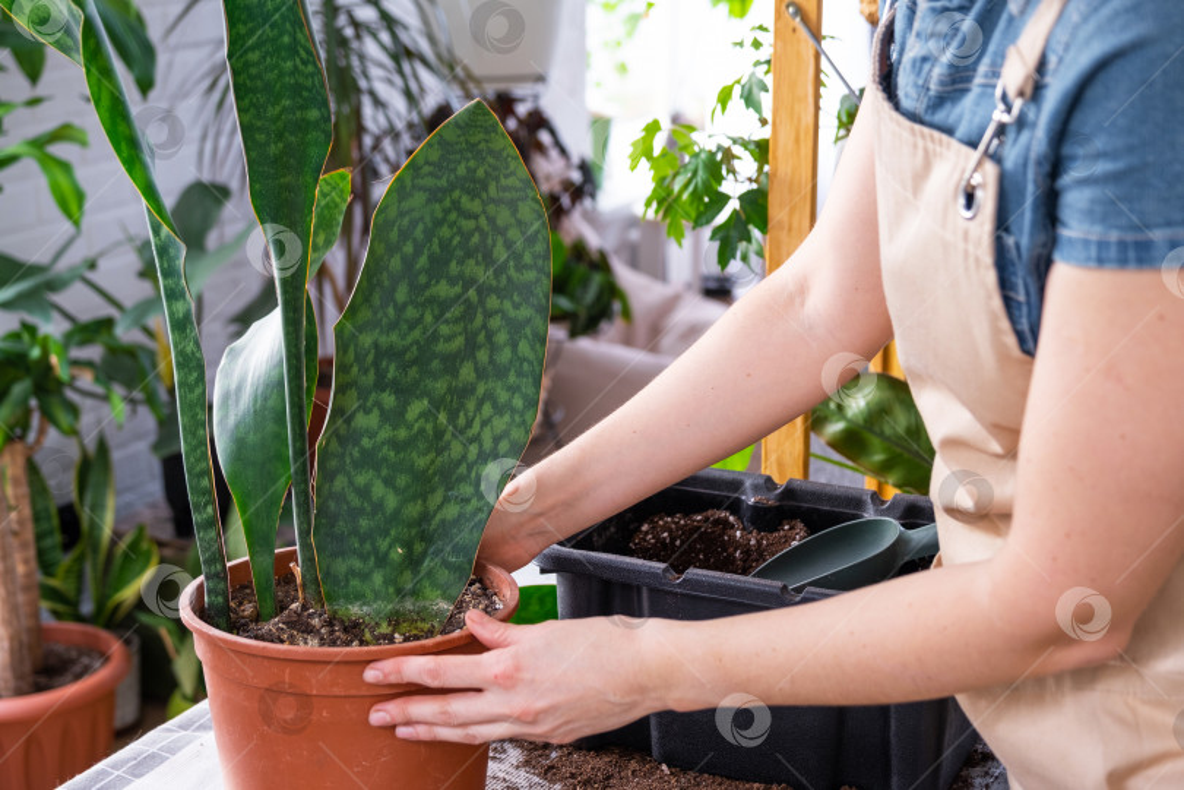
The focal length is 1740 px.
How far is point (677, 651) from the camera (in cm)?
99.7
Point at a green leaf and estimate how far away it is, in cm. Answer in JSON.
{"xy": [434, 375], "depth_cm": 103.4}
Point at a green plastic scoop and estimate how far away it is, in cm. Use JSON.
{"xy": [849, 555], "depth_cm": 120.9}
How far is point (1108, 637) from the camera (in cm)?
92.2
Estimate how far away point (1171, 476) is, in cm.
85.6
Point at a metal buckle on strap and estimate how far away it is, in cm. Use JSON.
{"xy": [985, 149], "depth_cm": 92.2}
